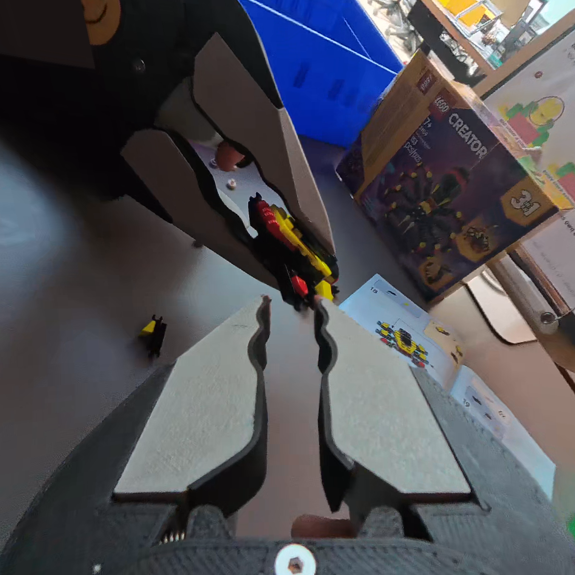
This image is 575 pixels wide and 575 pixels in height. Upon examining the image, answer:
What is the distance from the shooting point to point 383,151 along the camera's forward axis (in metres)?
0.389

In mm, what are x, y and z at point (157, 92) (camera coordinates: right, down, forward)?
(-59, -86, 170)

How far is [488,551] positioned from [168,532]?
53 millimetres

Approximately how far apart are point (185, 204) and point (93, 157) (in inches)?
5.93

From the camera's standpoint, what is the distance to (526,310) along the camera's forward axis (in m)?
0.349

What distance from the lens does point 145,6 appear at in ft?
0.528

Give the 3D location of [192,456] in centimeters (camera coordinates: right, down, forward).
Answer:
(-1.9, 3.5, 6.6)

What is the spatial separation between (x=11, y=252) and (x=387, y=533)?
0.784ft

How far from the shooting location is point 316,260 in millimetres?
166

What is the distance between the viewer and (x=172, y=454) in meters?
0.067

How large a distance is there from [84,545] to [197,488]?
0.019 m

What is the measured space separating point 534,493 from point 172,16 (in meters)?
0.202

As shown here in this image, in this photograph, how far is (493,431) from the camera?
29.9cm

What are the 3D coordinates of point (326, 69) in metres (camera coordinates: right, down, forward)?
(0.041, -0.217, 0.384)

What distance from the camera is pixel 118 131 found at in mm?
176

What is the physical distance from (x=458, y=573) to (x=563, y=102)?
475mm

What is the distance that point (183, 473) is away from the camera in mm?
62

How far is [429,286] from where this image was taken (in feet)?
1.207
